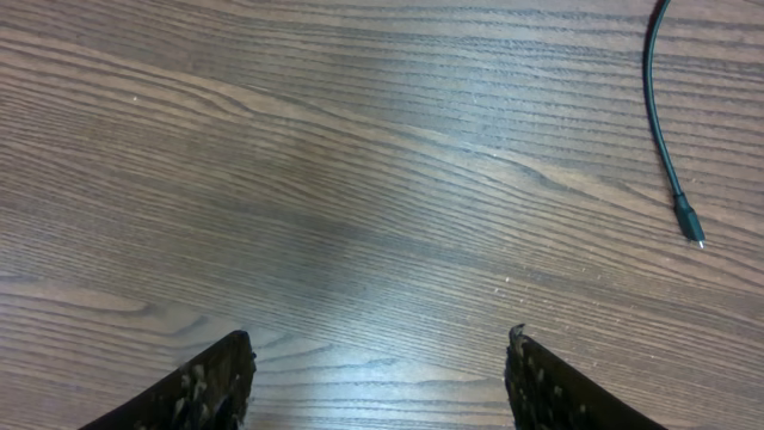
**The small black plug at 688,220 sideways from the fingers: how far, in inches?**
Right by 8.2 inches

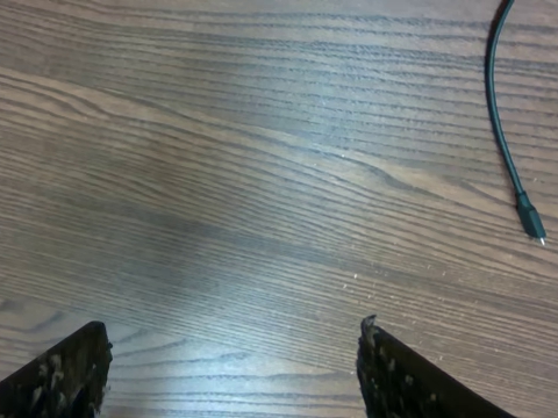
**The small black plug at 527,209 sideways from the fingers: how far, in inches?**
Right by 8.0 inches

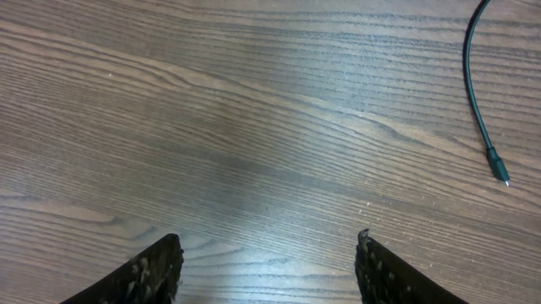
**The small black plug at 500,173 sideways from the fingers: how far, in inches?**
Right by 8.7 inches

